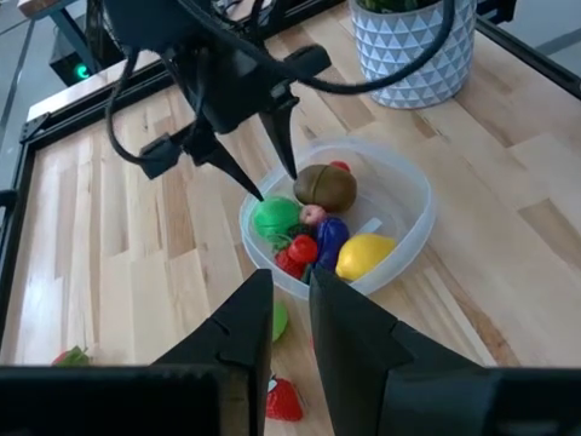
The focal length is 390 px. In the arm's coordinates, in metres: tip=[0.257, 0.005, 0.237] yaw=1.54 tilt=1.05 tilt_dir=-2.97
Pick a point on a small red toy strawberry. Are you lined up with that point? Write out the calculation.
Small red toy strawberry: pixel (285, 407)
Spot straight below the gripper: below the image
Offset right in the image ~ -0.074 m
Offset up in the image ~ 0.024 m
Image right, in the arm's axes = (cos(yaw), sin(yaw)) = (cos(1.54), sin(1.54)) = (0.031, 1.000)
Image up, in the arm's axes = (-sin(yaw), cos(yaw)) = (-1.000, 0.031)
Move = offset right * image right + offset up * image up = -0.074 * (0.031, 1.000) + 0.024 * (-1.000, 0.031) = (-0.026, -0.073) m
New position = tip + move = (0.257, 0.005) + (-0.026, -0.073) = (0.231, -0.068) m
Distance to move = sqrt((-0.026)**2 + (-0.073)**2) = 0.077 m
Lined up (within 0.02 m)? 0.077 >= 0.02, so no
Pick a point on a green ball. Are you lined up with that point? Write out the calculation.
Green ball: pixel (276, 212)
Spot straight below the gripper: below the image
Offset right in the image ~ -0.063 m
Offset up in the image ~ 0.190 m
Image right, in the arm's axes = (cos(yaw), sin(yaw)) = (cos(1.54), sin(1.54)) = (0.031, 1.000)
Image up, in the arm's axes = (-sin(yaw), cos(yaw)) = (-1.000, 0.031)
Move = offset right * image right + offset up * image up = -0.063 * (0.031, 1.000) + 0.190 * (-1.000, 0.031) = (-0.192, -0.057) m
New position = tip + move = (0.257, 0.005) + (-0.192, -0.057) = (0.065, -0.052) m
Distance to move = sqrt((-0.192)**2 + (-0.057)**2) = 0.200 m
Lined up (within 0.02 m)? 0.200 >= 0.02, so no
